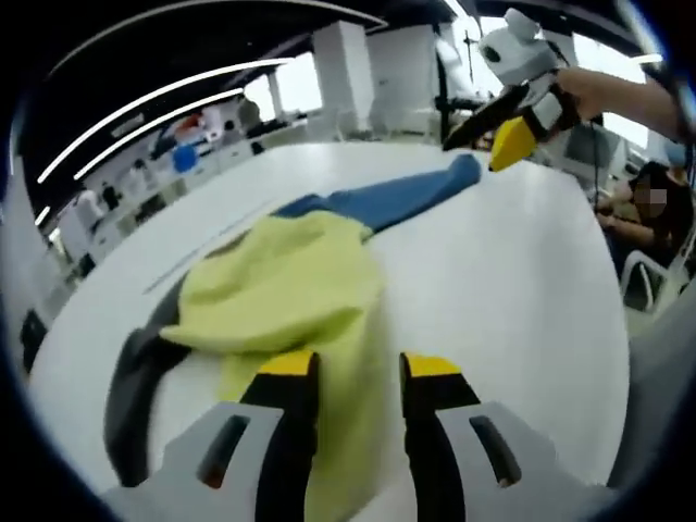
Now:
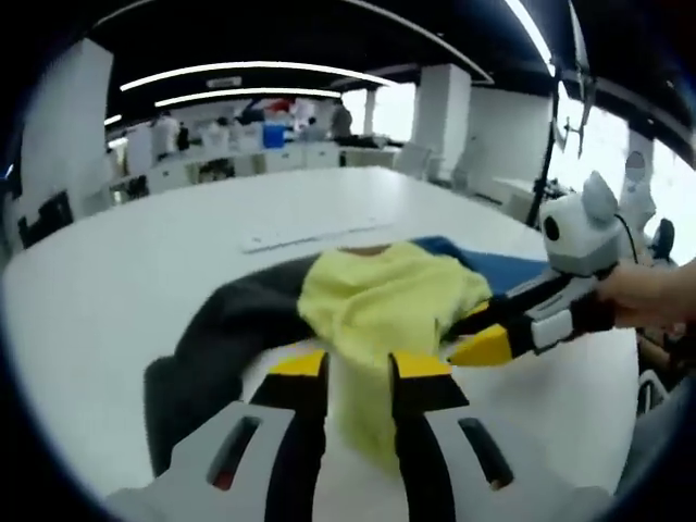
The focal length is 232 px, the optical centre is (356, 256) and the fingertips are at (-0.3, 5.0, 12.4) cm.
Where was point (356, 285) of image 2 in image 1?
[217, 288]
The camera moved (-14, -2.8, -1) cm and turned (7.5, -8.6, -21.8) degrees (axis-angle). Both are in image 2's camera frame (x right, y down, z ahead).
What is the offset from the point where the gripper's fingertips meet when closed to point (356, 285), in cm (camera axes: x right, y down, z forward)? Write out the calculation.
Match in image 1: (217, 288)
Lens distortion: too large to triangulate
Depth by eye ≈ 24.5 cm
Right of the camera = (x - centre x) · depth / focal length = (356 - 356) · 24.5 / 232 = 0.0 cm
Down from the camera = (y - centre y) · depth / focal length = (285 - 256) · 24.5 / 232 = 3.1 cm
From the fingertips = (right, down, depth) - fingertips = (0.0, 3.1, 24.5) - (-0.3, 5.0, 12.4) = (0.3, -1.9, 12.1) cm
Would the fingertips close on that exact spot? no
